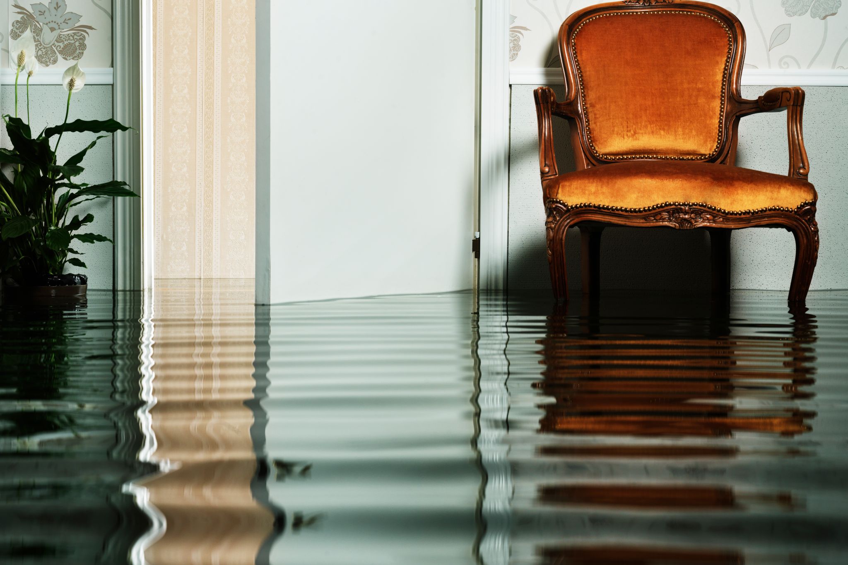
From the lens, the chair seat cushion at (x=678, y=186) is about 2.5 metres away.
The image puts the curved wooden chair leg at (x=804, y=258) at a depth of 2.5 metres.
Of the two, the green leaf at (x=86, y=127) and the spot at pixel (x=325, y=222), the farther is the green leaf at (x=86, y=127).
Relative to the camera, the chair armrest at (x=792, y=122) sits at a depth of 2.6 metres.
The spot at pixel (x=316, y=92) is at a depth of 2.4 metres.
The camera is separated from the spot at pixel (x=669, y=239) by 3.2 metres.
